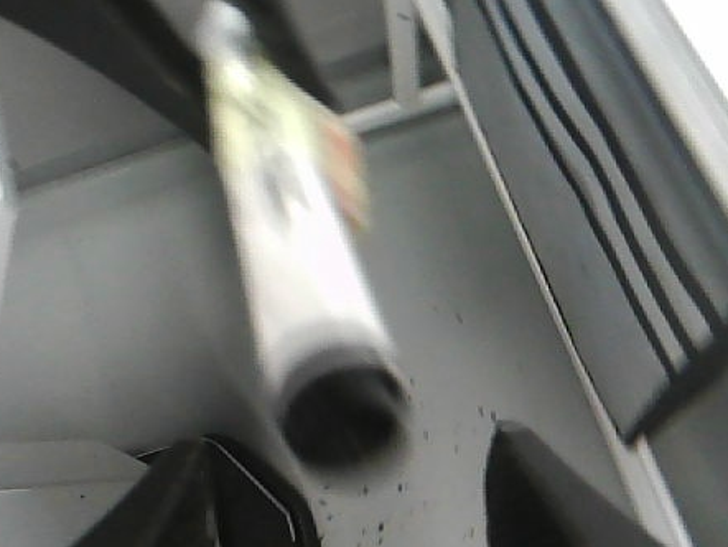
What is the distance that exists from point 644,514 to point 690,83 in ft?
1.477

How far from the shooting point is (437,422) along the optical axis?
3.592ft

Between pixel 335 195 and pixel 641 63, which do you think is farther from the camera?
pixel 641 63

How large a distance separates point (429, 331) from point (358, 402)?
1.054 m

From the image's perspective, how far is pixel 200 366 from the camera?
1161 millimetres

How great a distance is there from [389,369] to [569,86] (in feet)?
1.442

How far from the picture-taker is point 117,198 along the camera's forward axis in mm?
1279

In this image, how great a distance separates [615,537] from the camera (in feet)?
0.274

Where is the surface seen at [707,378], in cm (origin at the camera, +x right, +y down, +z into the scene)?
(19.7, 6.0, 46.9)

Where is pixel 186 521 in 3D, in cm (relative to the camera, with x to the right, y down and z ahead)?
(-2.1, 3.0, 9.6)

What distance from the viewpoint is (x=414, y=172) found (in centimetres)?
124.7

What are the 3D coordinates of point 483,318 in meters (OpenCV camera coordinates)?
(0.169, 0.064, 1.145)

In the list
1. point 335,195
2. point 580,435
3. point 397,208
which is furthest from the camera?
point 397,208

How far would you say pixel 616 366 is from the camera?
0.585m

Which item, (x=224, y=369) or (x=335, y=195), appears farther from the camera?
(x=224, y=369)

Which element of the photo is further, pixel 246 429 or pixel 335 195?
pixel 246 429

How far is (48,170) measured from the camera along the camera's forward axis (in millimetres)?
1269

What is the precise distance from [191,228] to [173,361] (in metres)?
0.214

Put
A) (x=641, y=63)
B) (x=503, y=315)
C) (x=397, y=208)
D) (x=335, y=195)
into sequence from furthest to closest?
(x=397, y=208)
(x=503, y=315)
(x=641, y=63)
(x=335, y=195)

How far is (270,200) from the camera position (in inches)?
4.33

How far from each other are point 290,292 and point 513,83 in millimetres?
530

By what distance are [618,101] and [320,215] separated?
0.381m

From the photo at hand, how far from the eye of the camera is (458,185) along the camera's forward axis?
1.230 metres
